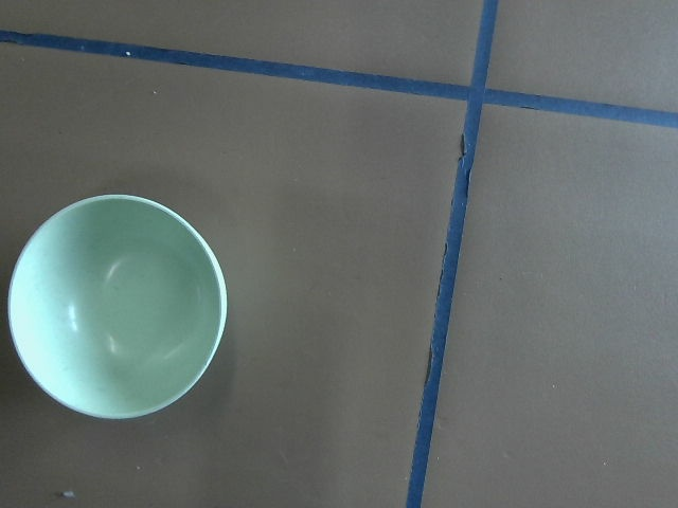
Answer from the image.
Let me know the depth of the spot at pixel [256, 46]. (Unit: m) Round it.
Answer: Approximately 0.35m.
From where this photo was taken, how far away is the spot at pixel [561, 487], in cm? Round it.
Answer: Approximately 33cm.
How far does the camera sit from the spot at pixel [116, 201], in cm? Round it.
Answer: Approximately 30cm.
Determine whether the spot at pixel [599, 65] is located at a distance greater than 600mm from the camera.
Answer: No.
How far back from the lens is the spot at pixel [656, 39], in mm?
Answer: Approximately 331mm.
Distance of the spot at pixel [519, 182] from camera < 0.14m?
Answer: No.
